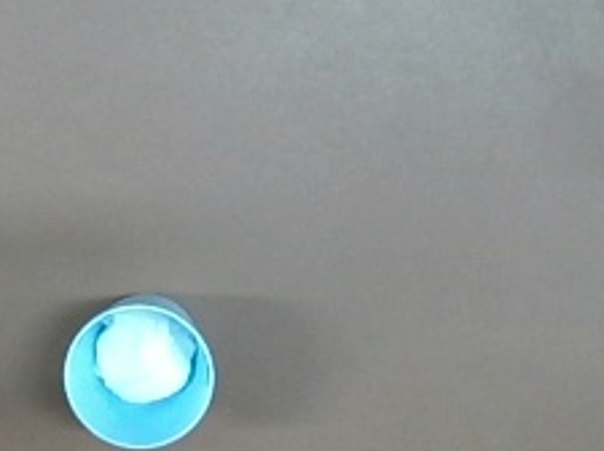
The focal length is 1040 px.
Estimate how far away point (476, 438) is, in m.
0.618
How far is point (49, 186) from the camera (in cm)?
59.2
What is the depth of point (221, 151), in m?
0.587
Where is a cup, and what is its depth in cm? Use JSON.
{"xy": [138, 425], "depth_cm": 57.0}
